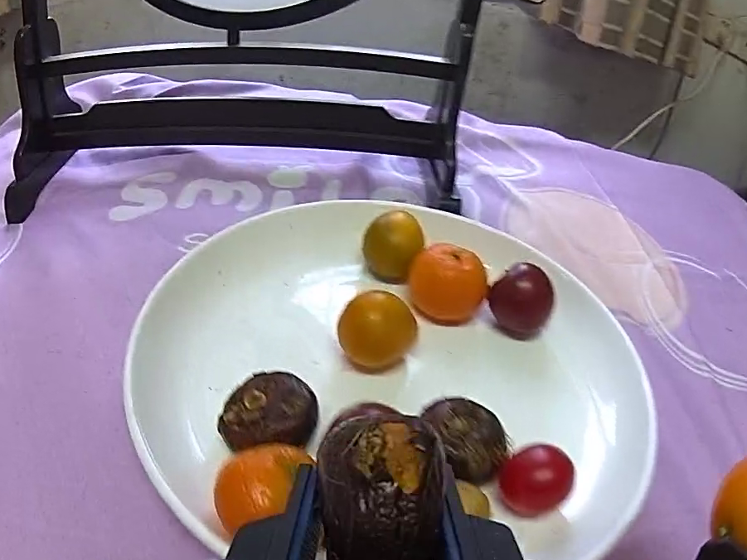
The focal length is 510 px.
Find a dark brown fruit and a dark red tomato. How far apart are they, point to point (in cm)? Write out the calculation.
Dark brown fruit: pixel (270, 406), depth ~ 20.3 cm
Dark red tomato: pixel (533, 477), depth ~ 19.5 cm
Offset across the image ~ 11.0 cm
Depth offset = 20.3 - 19.5 = 0.8 cm
Distance = sqrt(offset across the image**2 + depth offset**2) = sqrt(11.0**2 + 0.8**2) = 11.0 cm
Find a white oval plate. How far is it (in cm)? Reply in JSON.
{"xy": [256, 298], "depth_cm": 27.7}
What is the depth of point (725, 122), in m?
0.907
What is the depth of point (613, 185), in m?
0.441
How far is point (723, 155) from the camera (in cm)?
96.6
